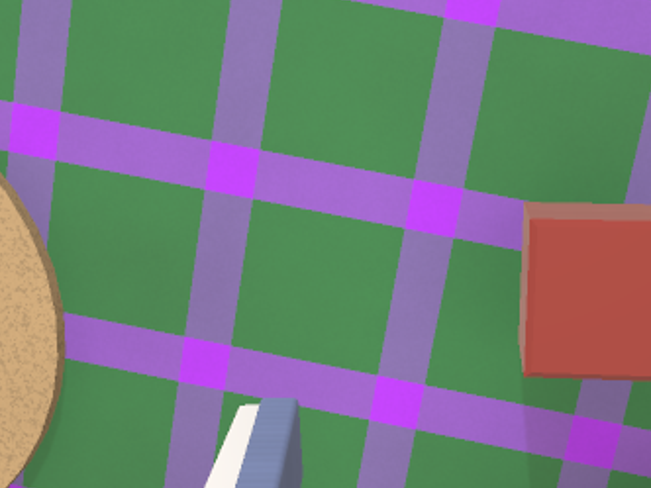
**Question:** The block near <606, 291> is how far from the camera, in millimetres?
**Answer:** 159

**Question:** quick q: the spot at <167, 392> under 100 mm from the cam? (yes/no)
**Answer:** No.

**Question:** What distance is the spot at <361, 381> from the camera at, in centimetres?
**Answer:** 19.8

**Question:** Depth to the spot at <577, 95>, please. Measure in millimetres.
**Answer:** 182

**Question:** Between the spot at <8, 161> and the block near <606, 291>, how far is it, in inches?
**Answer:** 4.8

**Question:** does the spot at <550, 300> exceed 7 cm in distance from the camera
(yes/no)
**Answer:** Yes.

